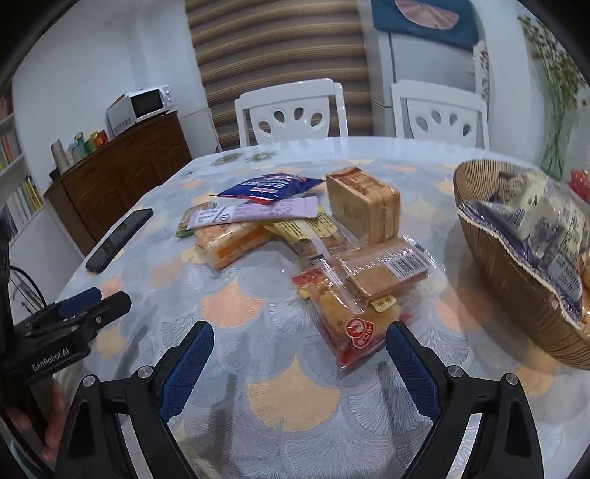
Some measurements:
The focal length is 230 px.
The estimated depth of the surface at (221, 340) from the camera is 0.149 m.
The camera is separated from the surface at (212, 294) by 0.183 m.
Relative to the camera, the surface at (224, 118) is deeper than the surface at (155, 94) by 0.416 m.
Between the surface at (465, 208) and the surface at (187, 84), the one more in the foreground is the surface at (465, 208).
